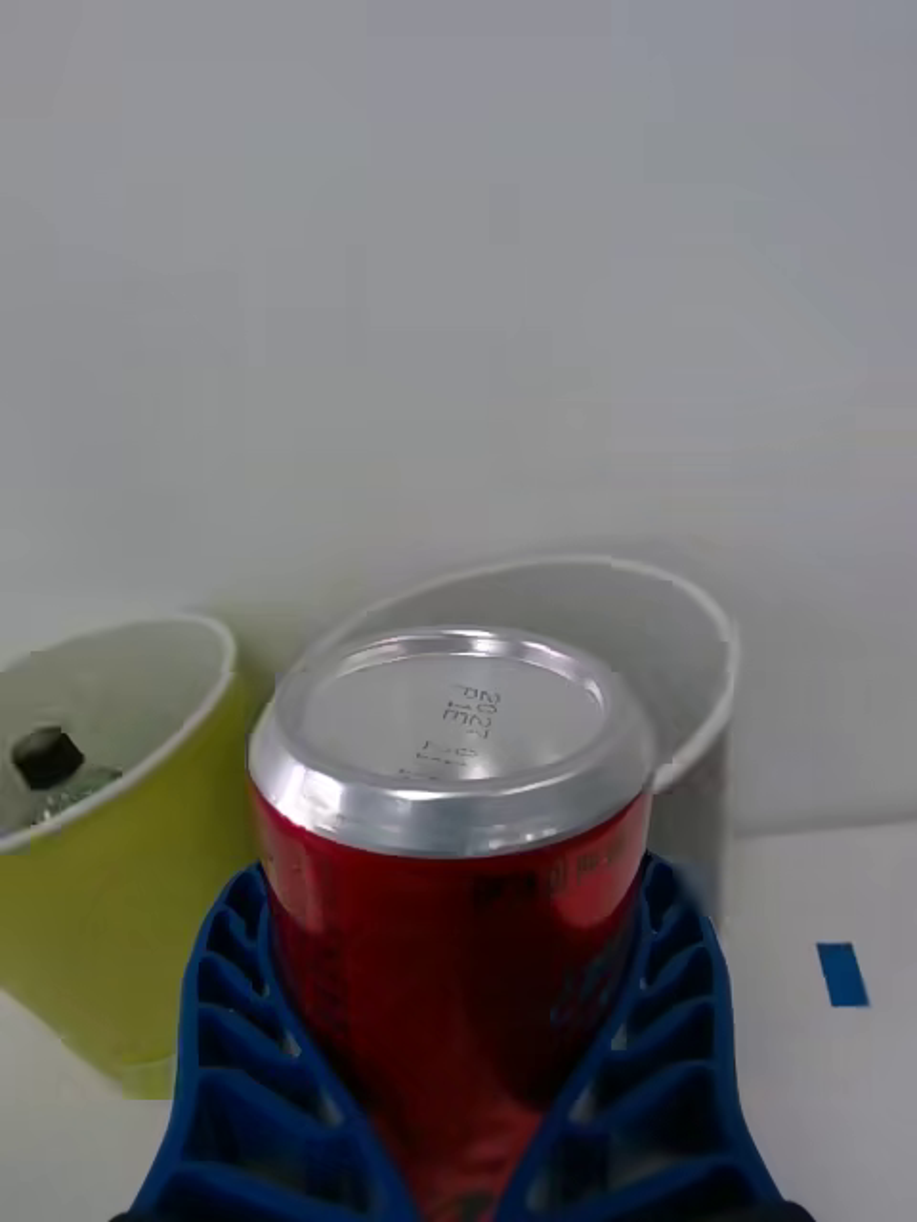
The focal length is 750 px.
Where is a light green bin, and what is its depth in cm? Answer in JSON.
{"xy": [115, 841], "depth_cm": 33.7}
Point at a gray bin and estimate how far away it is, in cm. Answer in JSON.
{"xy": [696, 642], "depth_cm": 37.0}
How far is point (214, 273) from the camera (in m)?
0.370
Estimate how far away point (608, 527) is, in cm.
40.2
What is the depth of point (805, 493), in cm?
37.7
